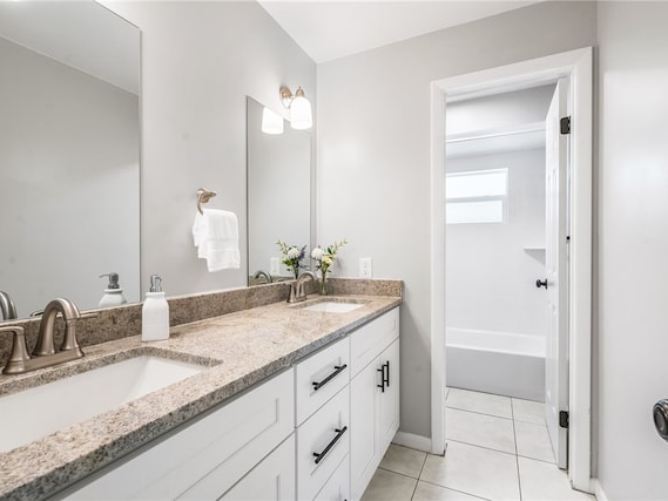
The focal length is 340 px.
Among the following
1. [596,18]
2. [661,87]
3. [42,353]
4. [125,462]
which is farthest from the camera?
[596,18]

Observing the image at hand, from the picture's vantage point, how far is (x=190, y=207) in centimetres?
137

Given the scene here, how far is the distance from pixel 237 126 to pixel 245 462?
4.61 feet

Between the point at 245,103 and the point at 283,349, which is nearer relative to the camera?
the point at 283,349

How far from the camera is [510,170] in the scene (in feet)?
11.3

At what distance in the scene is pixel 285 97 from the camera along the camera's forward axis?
200 centimetres

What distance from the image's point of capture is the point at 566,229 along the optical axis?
5.89 feet

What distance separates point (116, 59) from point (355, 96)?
1.43m

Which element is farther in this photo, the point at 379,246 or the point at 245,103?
the point at 379,246

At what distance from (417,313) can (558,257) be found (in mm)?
790

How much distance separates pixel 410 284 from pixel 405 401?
695 millimetres

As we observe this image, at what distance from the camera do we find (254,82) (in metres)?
1.75

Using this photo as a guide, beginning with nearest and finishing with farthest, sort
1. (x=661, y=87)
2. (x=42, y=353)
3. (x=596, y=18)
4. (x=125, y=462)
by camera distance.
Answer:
(x=125, y=462)
(x=42, y=353)
(x=661, y=87)
(x=596, y=18)

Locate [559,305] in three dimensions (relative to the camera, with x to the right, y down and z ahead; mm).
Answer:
(1167, 286, 1816)

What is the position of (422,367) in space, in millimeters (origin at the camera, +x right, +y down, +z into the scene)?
(510, 683, 2020)

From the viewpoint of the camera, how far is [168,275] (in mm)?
1281

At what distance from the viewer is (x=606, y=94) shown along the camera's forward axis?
154 centimetres

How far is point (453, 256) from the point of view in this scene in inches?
146

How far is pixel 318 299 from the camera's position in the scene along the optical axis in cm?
204

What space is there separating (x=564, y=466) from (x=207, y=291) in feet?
6.57

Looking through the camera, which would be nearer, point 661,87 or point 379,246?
point 661,87

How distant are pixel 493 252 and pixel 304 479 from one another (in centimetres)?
310

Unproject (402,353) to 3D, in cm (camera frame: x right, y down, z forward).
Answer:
(40, 62, 207)
